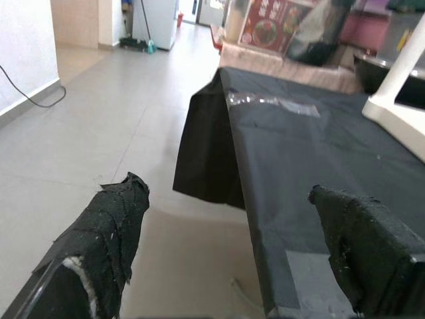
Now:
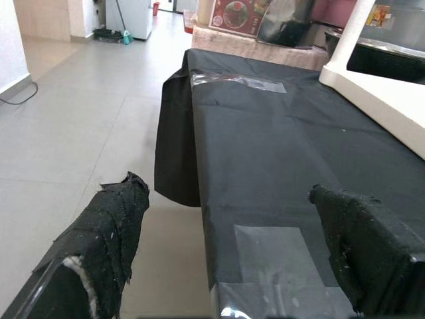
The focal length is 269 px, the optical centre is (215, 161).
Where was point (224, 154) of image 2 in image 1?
[268, 177]
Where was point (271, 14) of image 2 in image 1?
[300, 35]
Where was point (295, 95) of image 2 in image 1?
[330, 120]
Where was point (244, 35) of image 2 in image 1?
[272, 53]
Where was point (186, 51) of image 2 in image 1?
[219, 69]
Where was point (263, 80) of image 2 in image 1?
[297, 103]
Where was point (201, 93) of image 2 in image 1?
[239, 113]
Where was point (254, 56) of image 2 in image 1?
[281, 74]
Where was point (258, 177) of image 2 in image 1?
[302, 203]
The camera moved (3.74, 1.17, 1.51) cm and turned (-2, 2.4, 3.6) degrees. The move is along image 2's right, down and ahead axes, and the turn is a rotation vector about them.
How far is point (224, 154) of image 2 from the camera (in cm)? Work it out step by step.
Same point in image 1: (268, 177)
Lens distortion: small
Corrected for the turn = (268, 177) rotated by (2, -2.4, -3.6) degrees = (257, 165)
Parallax in x = 257 − 224 = 33 px
Pixels from centre = 257 − 215 = 42 px
Depth = (focal length × move right − pixels from centre × move ahead) ÷ parallax = (269 × 3.74 − 42 × 1.51) ÷ 33 = (1006.06 − 63.42) ÷ 33 = 942.64 ÷ 33 = 28.6 cm
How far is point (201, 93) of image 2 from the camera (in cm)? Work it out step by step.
Same point in image 1: (239, 113)
Lens distortion: small
Corrected for the turn = (239, 113) rotated by (2, -2.4, -3.6) degrees = (224, 102)
Parallax in x = 224 − 201 = 23 px
Pixels from centre = 224 − 215 = 9 px
Depth = (focal length × move right − pixels from centre × move ahead) ÷ parallax = (269 × 3.74 − 9 × 1.51) ÷ 23 = (1006.06 − 13.59) ÷ 23 = 992.47 ÷ 23 = 43.2 cm
